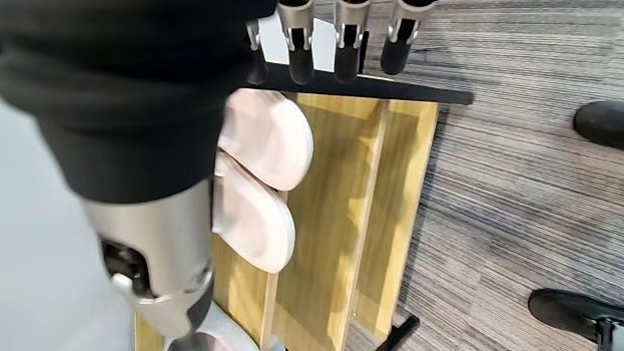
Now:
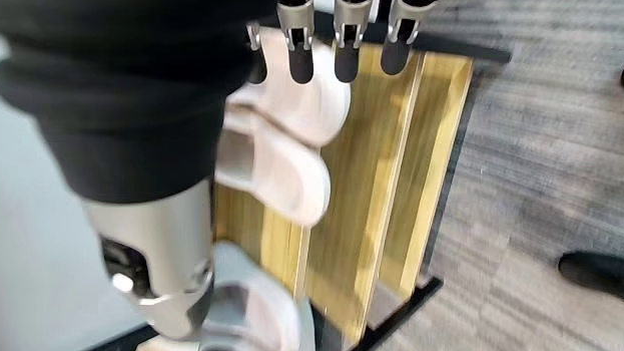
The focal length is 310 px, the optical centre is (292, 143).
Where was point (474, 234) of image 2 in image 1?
[447, 270]
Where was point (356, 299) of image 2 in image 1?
[329, 344]
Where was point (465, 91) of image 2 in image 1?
[433, 128]
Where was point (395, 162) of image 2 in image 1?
[365, 200]
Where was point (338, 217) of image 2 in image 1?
[311, 255]
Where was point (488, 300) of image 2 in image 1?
[463, 340]
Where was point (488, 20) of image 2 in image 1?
[452, 63]
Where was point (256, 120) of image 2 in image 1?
[225, 165]
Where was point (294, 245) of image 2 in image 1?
[262, 290]
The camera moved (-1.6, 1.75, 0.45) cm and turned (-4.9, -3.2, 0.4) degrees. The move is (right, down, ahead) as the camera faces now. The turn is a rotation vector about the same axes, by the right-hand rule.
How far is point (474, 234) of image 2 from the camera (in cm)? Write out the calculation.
Same point in image 1: (447, 270)
Lens distortion: small
Corrected for the turn = (447, 270) rotated by (4.9, 3.2, -0.4) degrees = (465, 242)
Disparity in x = 465 - 474 = -9 px, too small to triangulate
Depth ~ 63.2 cm
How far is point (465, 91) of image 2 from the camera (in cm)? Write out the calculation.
Same point in image 1: (433, 128)
Lens distortion: small
Corrected for the turn = (433, 128) rotated by (4.9, 3.2, -0.4) degrees = (456, 99)
Disparity in x = 456 - 465 = -9 px, too small to triangulate
Depth ~ 53.8 cm
